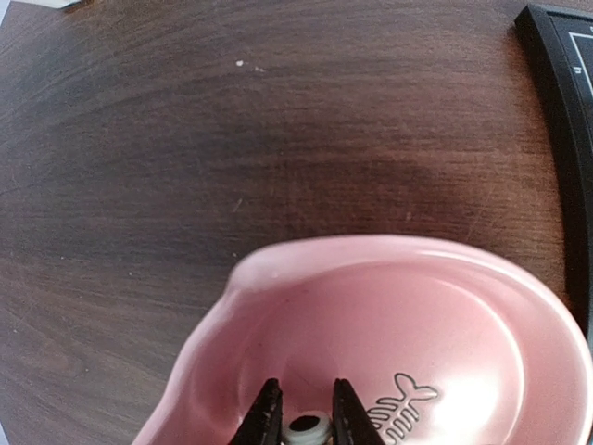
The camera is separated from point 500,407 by 8 centimeters.
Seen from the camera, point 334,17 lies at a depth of 10 centimeters.
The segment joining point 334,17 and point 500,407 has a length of 16 centimeters.
